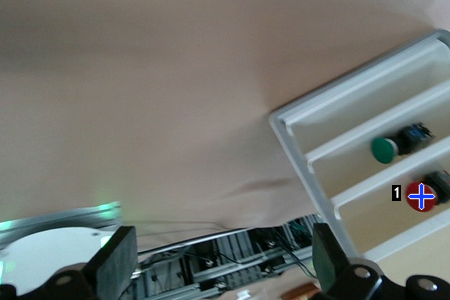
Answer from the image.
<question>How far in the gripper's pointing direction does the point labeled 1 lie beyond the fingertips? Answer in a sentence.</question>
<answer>Only counting the approach direction, the point labeled 1 is forward of the fingertip plane by 21.2 cm.</answer>
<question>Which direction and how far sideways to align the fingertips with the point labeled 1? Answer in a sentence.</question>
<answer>For the fingers to line up with the point labeled 1, the hand should shift 23.7 cm right.</answer>
